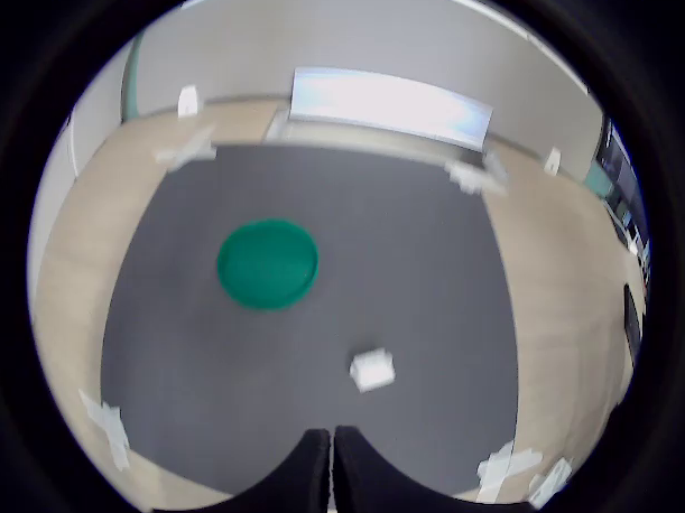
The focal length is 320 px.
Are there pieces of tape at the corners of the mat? Yes, there are pale strips of tape at the corners of the mat.
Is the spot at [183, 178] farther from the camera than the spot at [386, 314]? Yep.
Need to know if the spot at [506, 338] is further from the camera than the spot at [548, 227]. Nope.
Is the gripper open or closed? Closed or nearly closed
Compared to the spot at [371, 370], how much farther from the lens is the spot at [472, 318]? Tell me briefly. Just about 48 mm.
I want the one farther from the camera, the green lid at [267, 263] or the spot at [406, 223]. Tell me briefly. It's the spot at [406, 223].
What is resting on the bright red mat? The mat is dark grey, not red, and a round green object and a small white block-like object are on it.
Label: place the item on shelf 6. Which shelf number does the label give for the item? The label says shelf 6.
